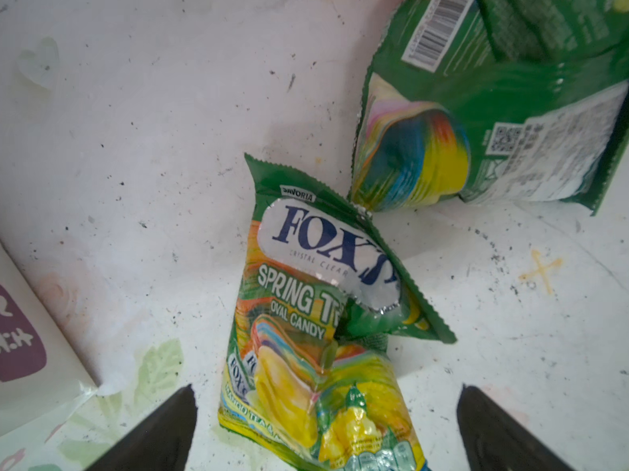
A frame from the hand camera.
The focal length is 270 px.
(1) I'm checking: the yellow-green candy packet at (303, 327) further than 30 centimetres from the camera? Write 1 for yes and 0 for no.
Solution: 0
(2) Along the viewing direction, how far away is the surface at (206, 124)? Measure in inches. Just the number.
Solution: 7.3
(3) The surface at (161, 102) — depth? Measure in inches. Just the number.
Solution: 7.5
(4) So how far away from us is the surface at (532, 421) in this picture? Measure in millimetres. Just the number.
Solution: 150
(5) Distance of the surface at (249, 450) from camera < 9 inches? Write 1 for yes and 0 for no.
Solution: 1
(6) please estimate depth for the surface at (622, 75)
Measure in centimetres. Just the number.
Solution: 10.4
